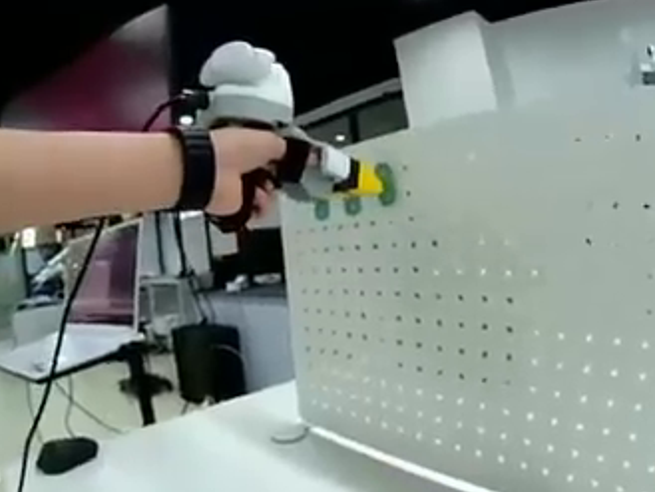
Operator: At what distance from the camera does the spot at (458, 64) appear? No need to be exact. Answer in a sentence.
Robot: From where the picture was taken, the spot at (458, 64) is about 261 cm away.
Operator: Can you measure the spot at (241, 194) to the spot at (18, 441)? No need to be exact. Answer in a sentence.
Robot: Taking depth into account, the spot at (241, 194) and the spot at (18, 441) are 291 cm apart.
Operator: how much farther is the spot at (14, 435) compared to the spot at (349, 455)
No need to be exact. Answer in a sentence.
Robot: The additional distance from the camera to the spot at (14, 435), beyond the spot at (349, 455), is 163 cm.
